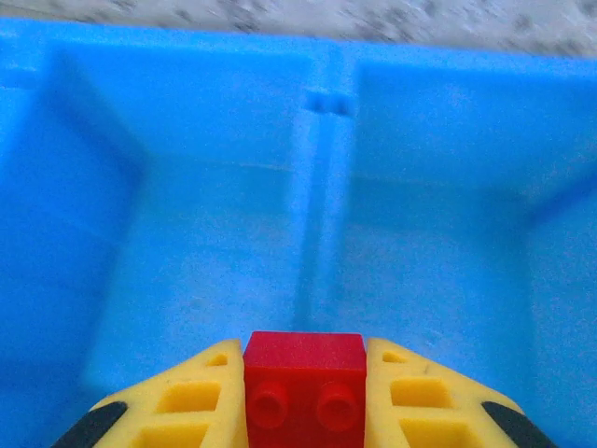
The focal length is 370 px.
Input: Compare the depth of pixel (236, 310) and pixel (247, 63). Which is farther?
Output: pixel (236, 310)
Input: For this image, is the camera closer to pixel (229, 293) or not, when compared with pixel (195, 376)?
Output: no
Input: What is the depth value of pixel (562, 340)?
Output: 0.200 meters
Input: In this picture, how far from the camera is pixel (77, 328)?
Output: 0.218 meters
Input: How far from the camera would you say pixel (25, 248) is?
Output: 0.176 meters
